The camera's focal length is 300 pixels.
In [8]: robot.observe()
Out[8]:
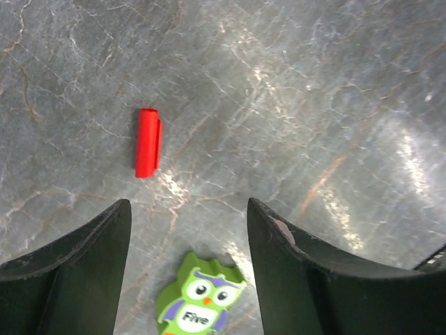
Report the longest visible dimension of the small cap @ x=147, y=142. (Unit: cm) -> around 4.3cm
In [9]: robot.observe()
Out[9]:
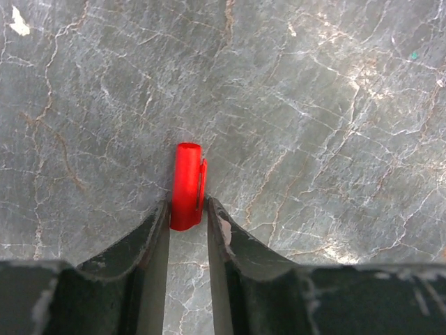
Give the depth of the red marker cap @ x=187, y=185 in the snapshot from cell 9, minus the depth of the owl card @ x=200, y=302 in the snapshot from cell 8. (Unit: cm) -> -8.2cm
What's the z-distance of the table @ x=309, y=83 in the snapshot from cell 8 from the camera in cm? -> around 20.2cm
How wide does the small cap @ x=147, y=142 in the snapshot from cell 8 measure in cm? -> around 1.4cm
